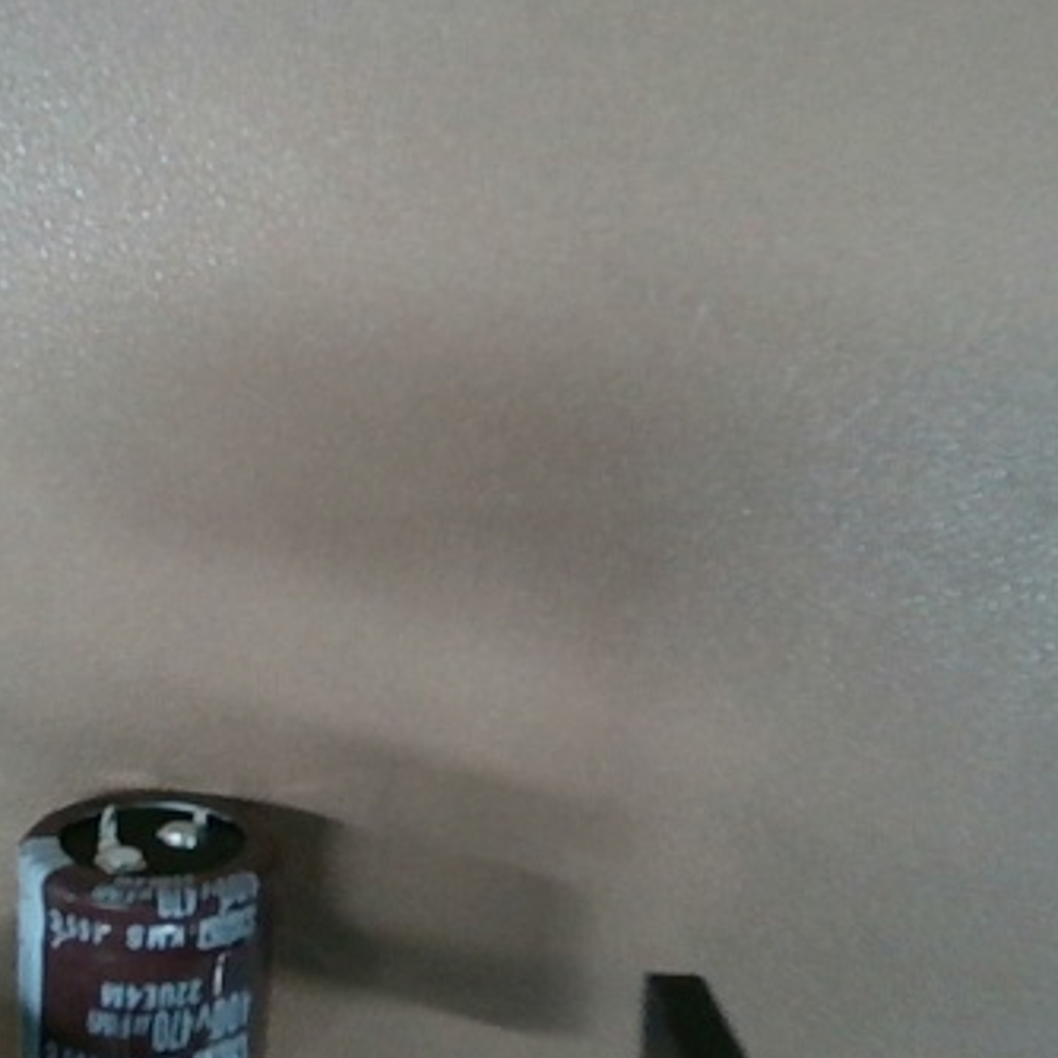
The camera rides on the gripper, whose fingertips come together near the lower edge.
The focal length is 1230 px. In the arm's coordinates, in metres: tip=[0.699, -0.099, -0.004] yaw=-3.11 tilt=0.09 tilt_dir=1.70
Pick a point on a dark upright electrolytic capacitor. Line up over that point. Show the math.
Dark upright electrolytic capacitor: at (147, 1027)
Going straight down, the gripper lands at: (307, 1044)
Error right in the picture ≈ -0.014 m
Error up in the picture ≈ 0.018 m
Picture right, in the arm's axes = (cos(yaw), sin(yaw)) = (cos(-3.11), sin(-3.11)) = (-1.000, -0.032)
Picture up, in the arm's axes = (-sin(yaw), cos(yaw)) = (0.032, -1.000)
Move = error right × picture right + error up × picture up = -0.014 × (-1.000, -0.032) + 0.018 × (0.032, -1.000) = (0.015, -0.018) m
Target = tip + move = (0.699, -0.099) + (0.015, -0.018) = (0.714, -0.117) m
Length of the move = √(0.015² + (-0.018)²) = 0.023 m
Lined up to begin with (within 0.02 m)? 0.023 ≥ 0.02, so no
